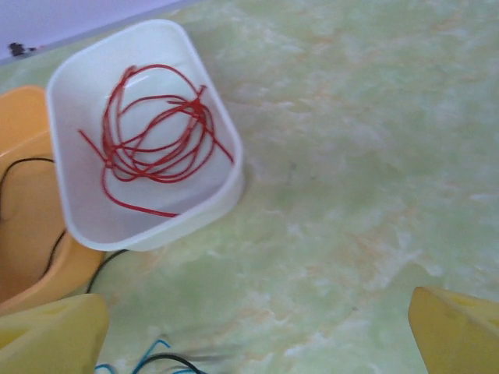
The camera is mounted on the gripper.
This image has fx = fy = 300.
Query: Along the approach direction, how far must the gripper still advance to reach the orange bin at (32, 220)?
Result: 22.8 centimeters
Query: left or right to line up w/ the orange bin at (32, 220)?
Result: left
